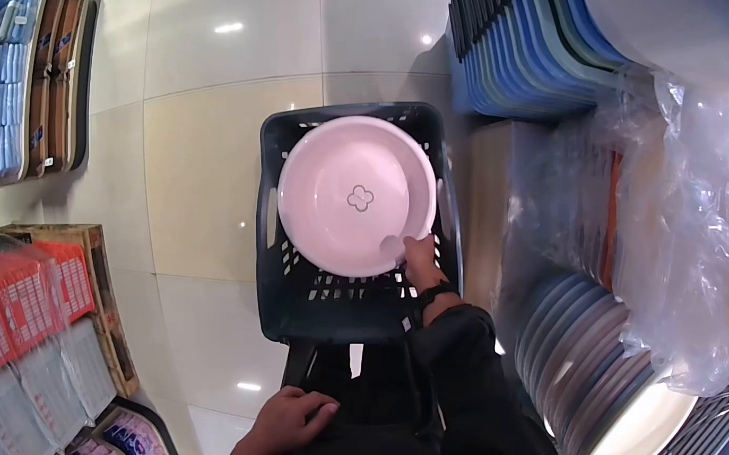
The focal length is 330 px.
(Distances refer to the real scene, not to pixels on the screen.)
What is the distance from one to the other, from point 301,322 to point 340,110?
45.5 cm

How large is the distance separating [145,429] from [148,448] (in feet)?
0.42

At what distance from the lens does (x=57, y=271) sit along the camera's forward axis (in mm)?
883

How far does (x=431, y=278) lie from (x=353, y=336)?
7.80 inches

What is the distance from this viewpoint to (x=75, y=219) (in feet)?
3.83

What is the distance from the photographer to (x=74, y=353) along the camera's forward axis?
93.4 cm

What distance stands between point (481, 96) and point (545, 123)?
0.16 meters

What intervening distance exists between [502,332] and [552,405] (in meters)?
0.34

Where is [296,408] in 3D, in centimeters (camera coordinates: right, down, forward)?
(-8.2, 23.7, 37.1)

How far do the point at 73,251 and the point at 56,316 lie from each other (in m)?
0.31

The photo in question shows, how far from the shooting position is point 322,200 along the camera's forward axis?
2.537 ft

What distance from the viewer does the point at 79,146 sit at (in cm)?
104.1

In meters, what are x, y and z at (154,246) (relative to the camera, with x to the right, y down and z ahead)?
(-0.895, 0.077, 1.186)

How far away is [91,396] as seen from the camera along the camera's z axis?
98.8 cm

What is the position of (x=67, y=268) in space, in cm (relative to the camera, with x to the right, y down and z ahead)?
(-124.8, 17.2, 94.2)

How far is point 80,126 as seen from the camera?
101.6cm

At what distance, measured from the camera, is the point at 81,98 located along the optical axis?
3.222 feet

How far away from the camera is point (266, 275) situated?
0.60m
